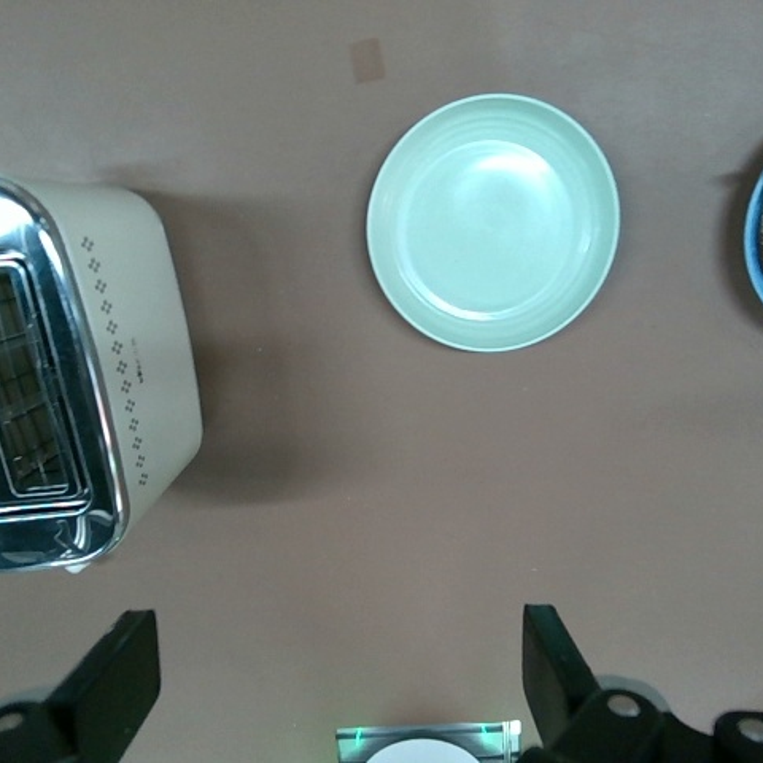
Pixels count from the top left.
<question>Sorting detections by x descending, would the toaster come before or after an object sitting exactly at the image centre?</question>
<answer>after</answer>
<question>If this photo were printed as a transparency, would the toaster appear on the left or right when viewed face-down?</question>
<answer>right</answer>
